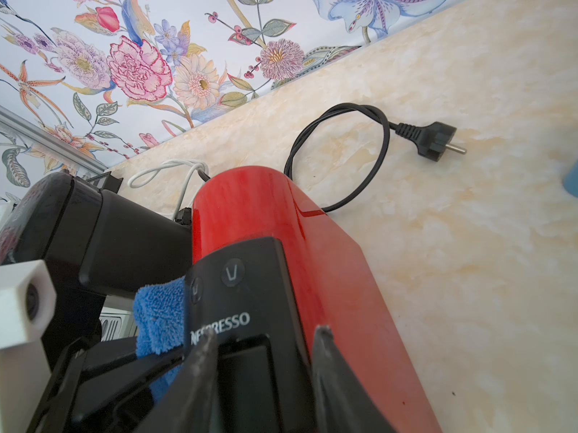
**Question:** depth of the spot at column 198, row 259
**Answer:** 132 millimeters

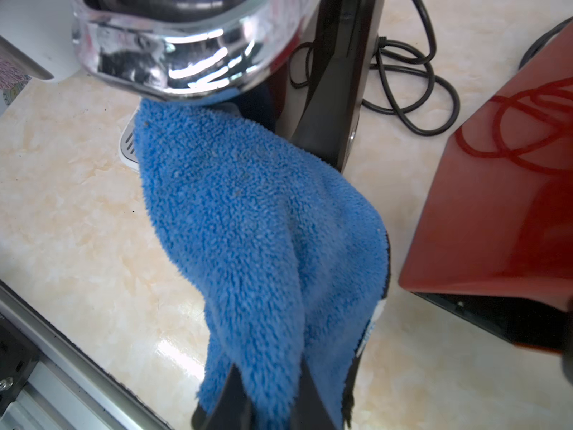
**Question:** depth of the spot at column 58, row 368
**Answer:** 268 millimeters

